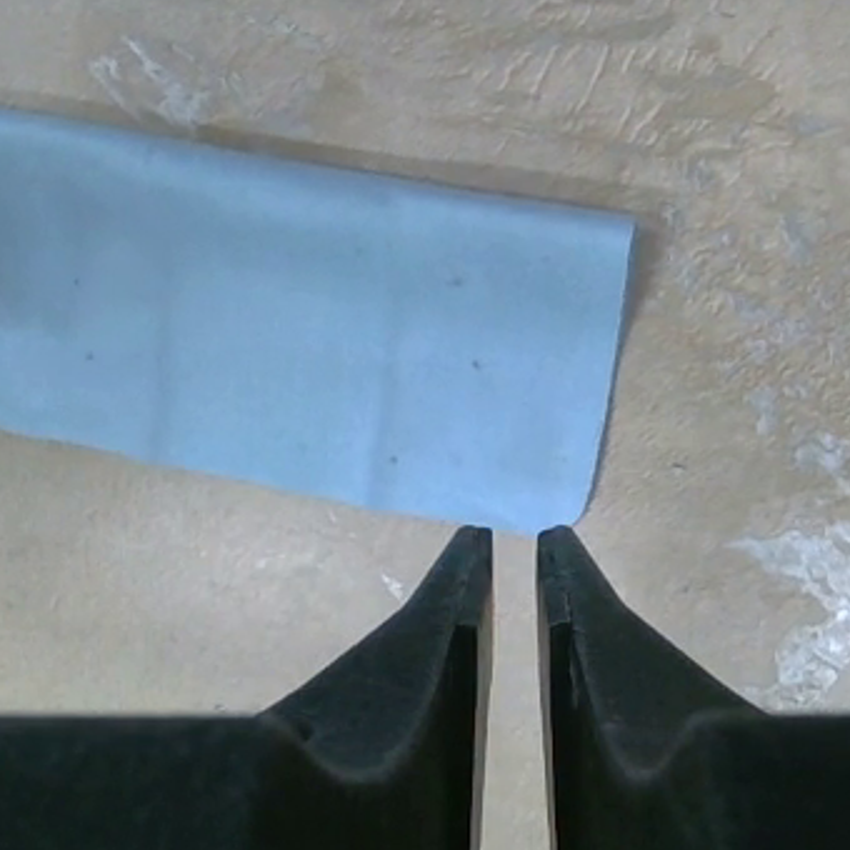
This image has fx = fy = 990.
Under 4.5 cm from my fingertips to the light blue cloth at (x=368, y=341)?
A) Yes
B) No
-> B) No
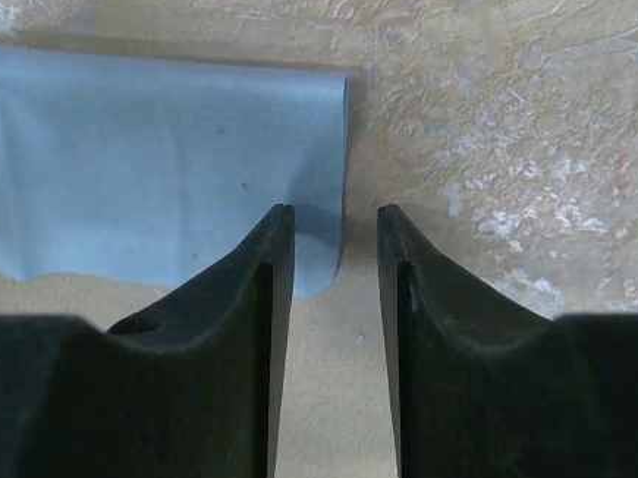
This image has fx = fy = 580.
Under 10 cm from my fingertips to the light blue cloth at (x=122, y=169)?
A) Yes
B) No
-> A) Yes
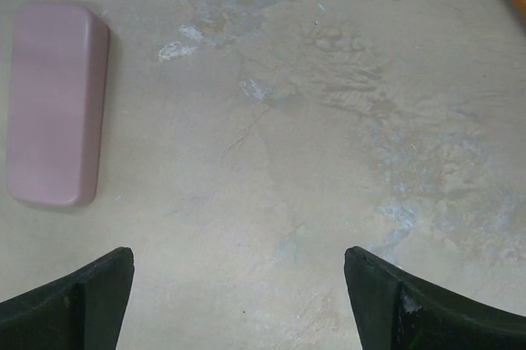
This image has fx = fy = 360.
Under 50 cm from my fingertips to the pink case at (x=59, y=44)?
A) No
B) Yes
-> B) Yes
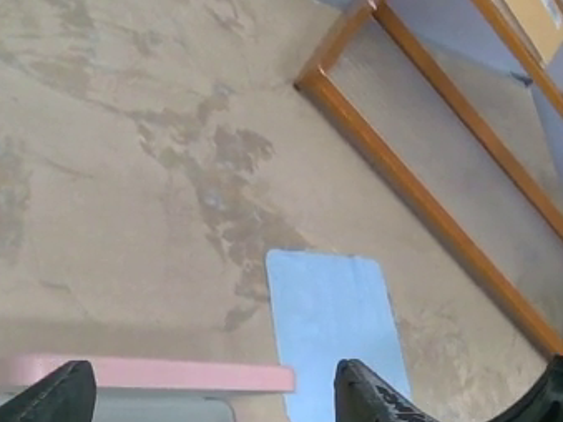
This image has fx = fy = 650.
Under 75 cm from my fingertips to the light blue cloth at (x=331, y=308)?
A) No
B) Yes
-> B) Yes
